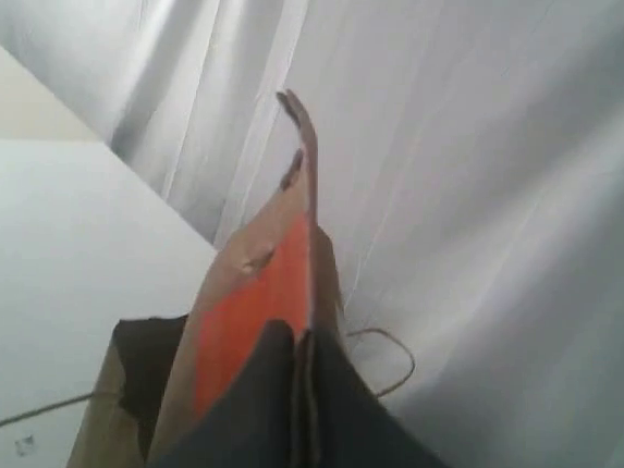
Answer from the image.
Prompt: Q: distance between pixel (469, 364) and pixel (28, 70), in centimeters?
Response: 146.7 cm

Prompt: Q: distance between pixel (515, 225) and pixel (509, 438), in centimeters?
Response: 31.5 cm

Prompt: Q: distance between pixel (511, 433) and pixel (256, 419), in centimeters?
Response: 82.6 cm

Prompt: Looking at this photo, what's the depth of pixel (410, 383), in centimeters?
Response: 89.8 cm

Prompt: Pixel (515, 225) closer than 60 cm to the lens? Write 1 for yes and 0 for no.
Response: 0

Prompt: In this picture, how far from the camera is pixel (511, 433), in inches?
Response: 31.6 in

